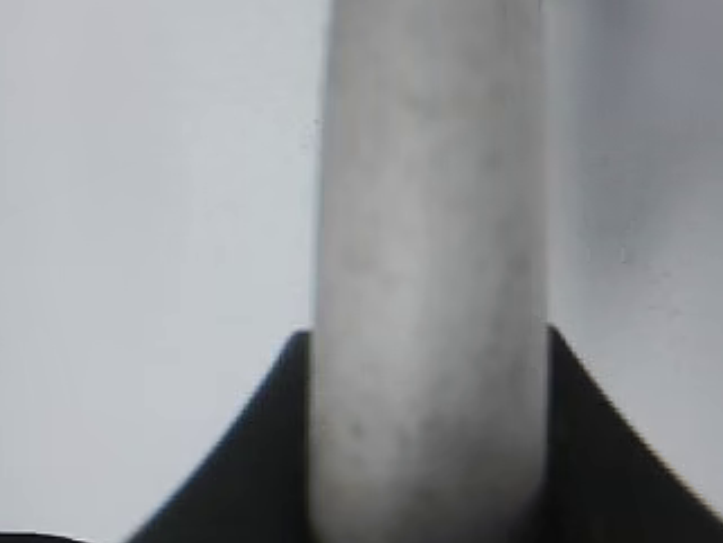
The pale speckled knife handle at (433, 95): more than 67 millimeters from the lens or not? yes
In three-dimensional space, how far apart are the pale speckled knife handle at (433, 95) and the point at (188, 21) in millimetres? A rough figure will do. About 168 millimeters, straight-line.
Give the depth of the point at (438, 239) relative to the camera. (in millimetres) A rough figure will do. It's roughly 84 millimeters from the lens.
